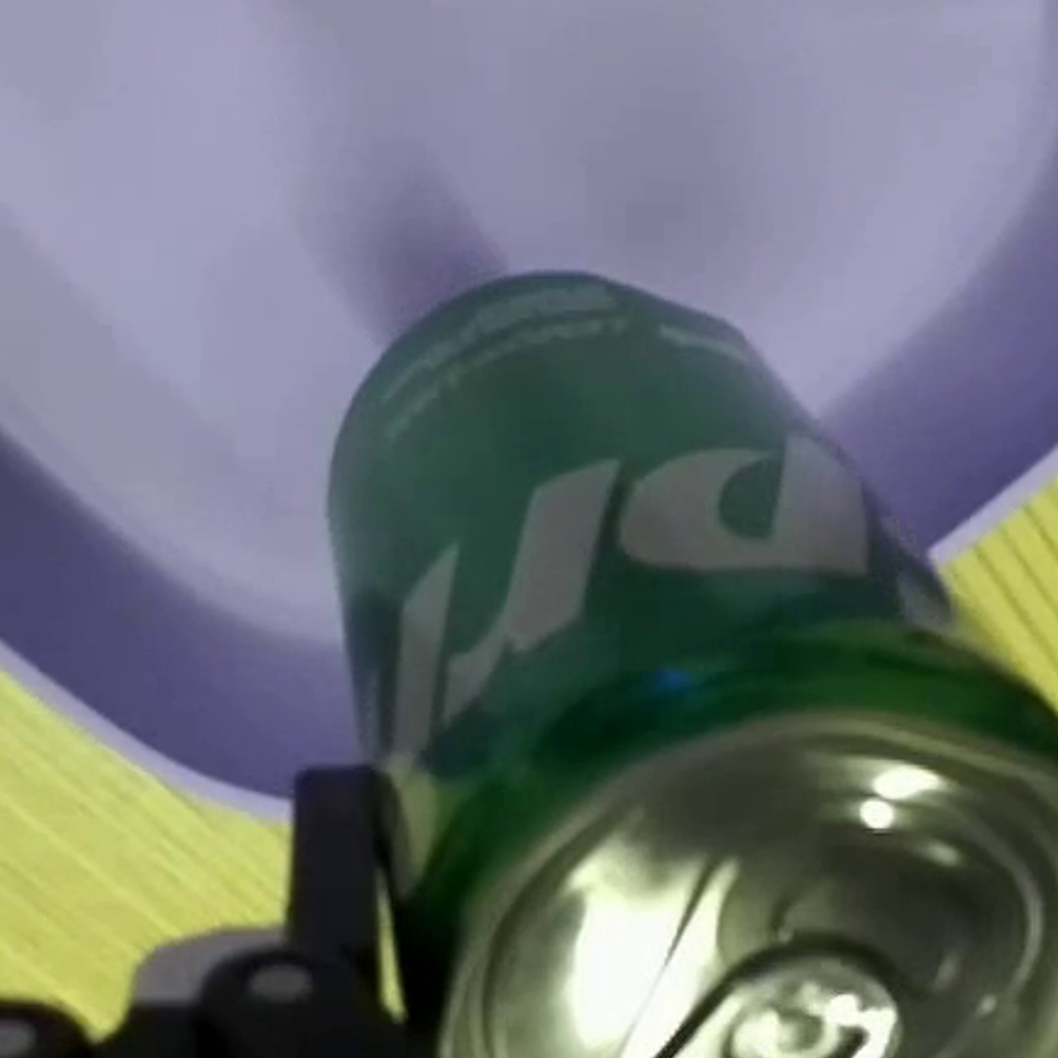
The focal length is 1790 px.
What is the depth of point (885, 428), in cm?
26.3
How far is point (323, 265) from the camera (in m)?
0.248
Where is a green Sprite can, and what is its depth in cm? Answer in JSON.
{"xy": [780, 890], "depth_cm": 13.6}
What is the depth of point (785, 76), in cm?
24.0
